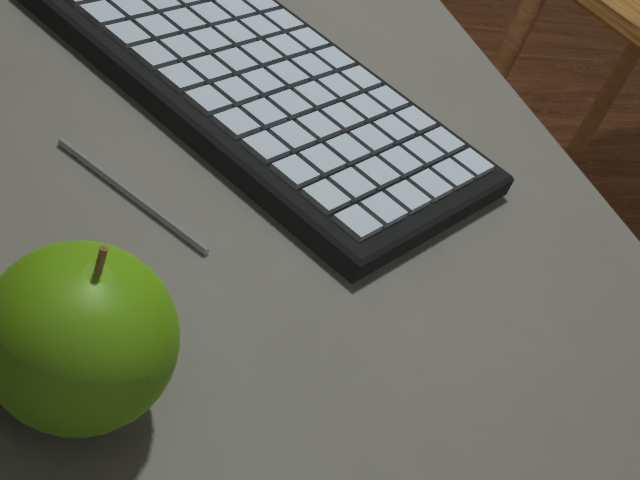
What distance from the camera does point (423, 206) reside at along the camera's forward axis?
481mm

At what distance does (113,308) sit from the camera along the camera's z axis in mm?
313

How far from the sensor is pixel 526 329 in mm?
463

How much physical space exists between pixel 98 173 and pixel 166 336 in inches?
5.51

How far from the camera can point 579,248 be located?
52.5 cm

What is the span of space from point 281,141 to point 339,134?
3.6 centimetres

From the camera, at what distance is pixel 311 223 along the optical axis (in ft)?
1.47

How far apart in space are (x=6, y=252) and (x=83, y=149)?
77 mm

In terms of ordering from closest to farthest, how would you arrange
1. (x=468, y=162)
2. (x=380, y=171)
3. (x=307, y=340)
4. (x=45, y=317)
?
(x=45, y=317) < (x=307, y=340) < (x=380, y=171) < (x=468, y=162)

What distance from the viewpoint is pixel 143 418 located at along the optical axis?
14.11 inches

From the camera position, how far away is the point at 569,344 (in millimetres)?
465

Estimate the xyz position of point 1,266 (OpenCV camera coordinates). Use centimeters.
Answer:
(-11.7, 1.0, 39.0)

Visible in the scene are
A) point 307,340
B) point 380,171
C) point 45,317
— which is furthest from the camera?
point 380,171

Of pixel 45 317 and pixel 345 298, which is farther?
pixel 345 298

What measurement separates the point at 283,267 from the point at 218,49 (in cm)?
14.0

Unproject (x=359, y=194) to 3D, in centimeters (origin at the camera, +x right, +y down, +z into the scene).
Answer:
(1.7, -2.0, 46.8)

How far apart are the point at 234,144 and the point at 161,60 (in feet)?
0.20

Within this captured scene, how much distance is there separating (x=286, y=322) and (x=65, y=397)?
0.407ft

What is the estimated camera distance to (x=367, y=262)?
1.449ft

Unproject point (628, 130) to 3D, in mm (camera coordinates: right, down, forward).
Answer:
(607, -216, 2082)

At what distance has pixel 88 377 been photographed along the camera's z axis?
1.012 feet

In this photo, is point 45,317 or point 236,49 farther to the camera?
point 236,49

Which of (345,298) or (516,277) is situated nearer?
(345,298)
